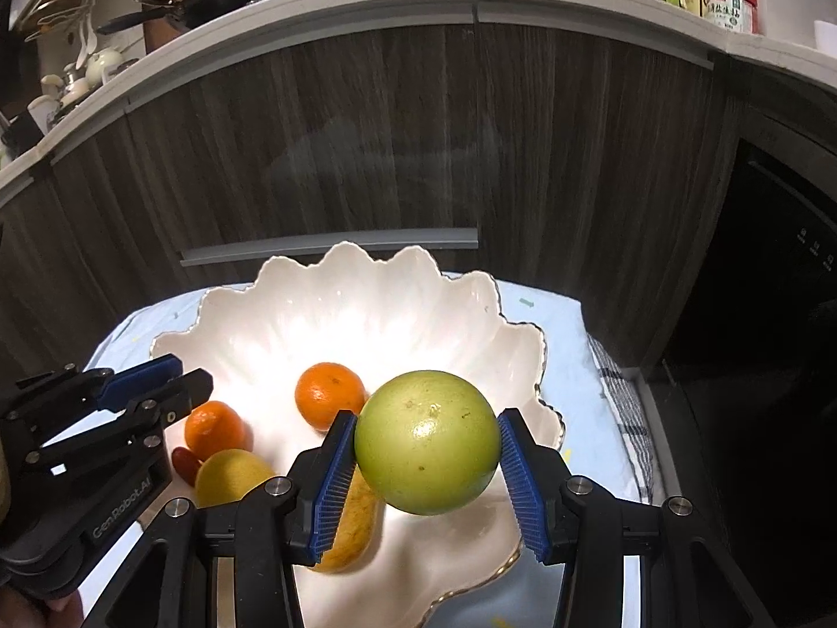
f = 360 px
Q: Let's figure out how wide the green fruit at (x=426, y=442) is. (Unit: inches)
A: 1.7 in.
